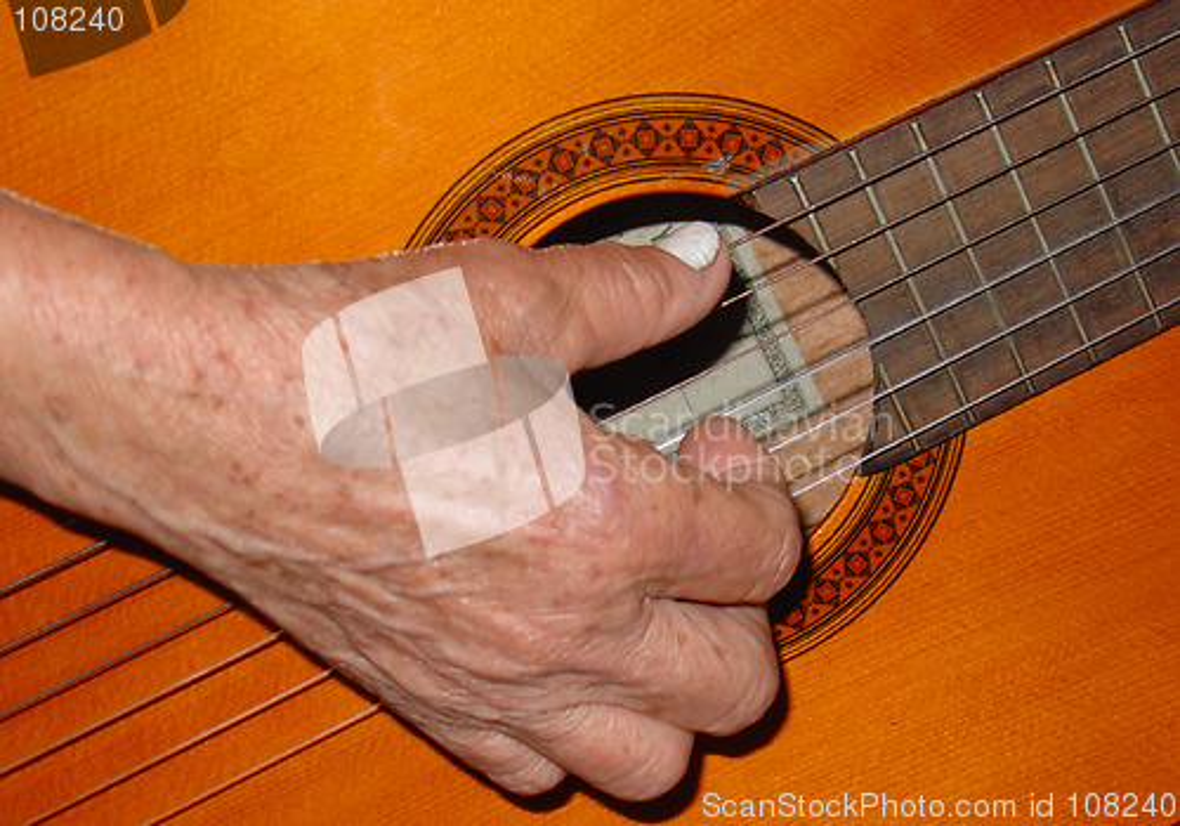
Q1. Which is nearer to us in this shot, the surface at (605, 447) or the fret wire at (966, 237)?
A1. The surface at (605, 447).

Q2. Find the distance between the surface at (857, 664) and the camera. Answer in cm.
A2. 24.7 centimeters.

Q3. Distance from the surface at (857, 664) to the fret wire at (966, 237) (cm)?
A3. 8.5 centimeters.

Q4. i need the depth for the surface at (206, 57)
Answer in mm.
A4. 226 millimeters.

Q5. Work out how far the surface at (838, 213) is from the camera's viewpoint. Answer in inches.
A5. 9.6 inches.

